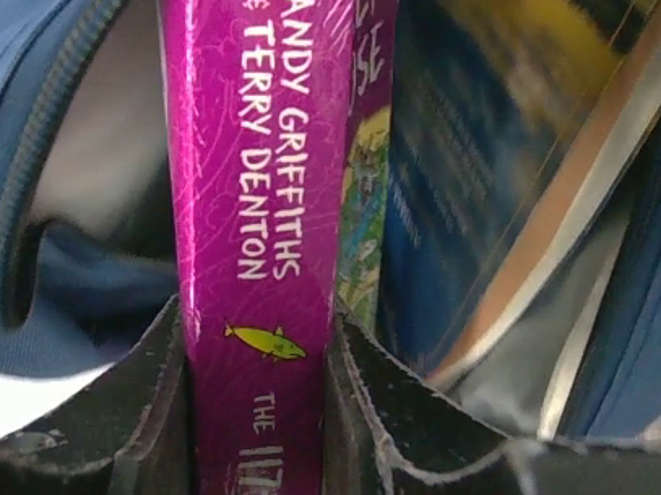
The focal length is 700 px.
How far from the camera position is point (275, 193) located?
97 mm

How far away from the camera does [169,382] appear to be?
0.308 feet

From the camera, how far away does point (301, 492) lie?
12.2cm

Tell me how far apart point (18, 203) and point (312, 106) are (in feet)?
0.151

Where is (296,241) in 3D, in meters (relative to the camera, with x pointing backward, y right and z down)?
(-0.101, -0.005, -0.001)

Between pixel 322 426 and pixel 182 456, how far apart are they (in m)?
0.027

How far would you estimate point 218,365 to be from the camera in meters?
0.106

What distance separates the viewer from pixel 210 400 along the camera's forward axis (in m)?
0.108

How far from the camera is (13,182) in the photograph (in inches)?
3.86

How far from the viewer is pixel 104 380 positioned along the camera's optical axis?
9.4 centimetres

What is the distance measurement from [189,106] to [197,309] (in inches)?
1.19

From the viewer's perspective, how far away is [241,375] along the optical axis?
0.353ft

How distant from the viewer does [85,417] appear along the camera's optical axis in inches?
3.18

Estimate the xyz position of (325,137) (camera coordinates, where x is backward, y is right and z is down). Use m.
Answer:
(-0.095, -0.001, -0.015)

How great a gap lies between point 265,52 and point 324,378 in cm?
5.2

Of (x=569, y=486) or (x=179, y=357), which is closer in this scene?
(x=569, y=486)

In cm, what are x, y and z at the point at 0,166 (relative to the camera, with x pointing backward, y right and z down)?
(-9.7, -4.8, -1.2)

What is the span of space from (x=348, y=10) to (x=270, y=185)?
25mm
